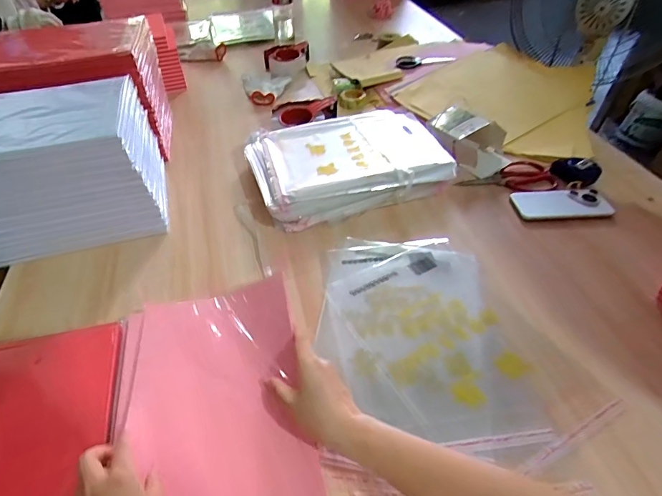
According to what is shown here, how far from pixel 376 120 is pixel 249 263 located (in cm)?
51.4

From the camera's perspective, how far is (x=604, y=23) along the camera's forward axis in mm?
1115

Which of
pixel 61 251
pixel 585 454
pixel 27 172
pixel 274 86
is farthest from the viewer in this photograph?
pixel 274 86

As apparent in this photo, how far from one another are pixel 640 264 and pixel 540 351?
289 mm

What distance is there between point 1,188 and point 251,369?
49.1cm

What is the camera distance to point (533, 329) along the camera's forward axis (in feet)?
1.95

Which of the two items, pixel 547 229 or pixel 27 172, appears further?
pixel 547 229

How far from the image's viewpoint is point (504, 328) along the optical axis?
60.4cm

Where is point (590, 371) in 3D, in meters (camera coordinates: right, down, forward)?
(0.332, 0.159, 0.552)

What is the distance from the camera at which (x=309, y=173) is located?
769 mm

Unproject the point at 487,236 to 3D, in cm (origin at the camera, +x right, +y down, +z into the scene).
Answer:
(26.9, -1.9, 72.9)

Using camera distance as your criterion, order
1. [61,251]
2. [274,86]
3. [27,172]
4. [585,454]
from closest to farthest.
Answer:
[585,454] < [27,172] < [61,251] < [274,86]

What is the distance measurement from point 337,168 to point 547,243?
38.7cm

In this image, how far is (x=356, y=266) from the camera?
67.3 cm

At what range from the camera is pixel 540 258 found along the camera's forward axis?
69.1 centimetres

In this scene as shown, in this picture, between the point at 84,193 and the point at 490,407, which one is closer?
the point at 490,407

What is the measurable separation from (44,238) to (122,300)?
20.2 centimetres

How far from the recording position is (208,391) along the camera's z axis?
1.510ft

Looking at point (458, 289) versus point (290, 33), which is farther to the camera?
point (290, 33)

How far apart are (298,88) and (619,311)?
1001mm

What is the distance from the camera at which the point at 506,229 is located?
753mm

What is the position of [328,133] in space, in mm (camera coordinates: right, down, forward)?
(-8, -252, 884)

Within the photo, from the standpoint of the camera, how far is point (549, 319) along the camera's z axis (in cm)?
60.2
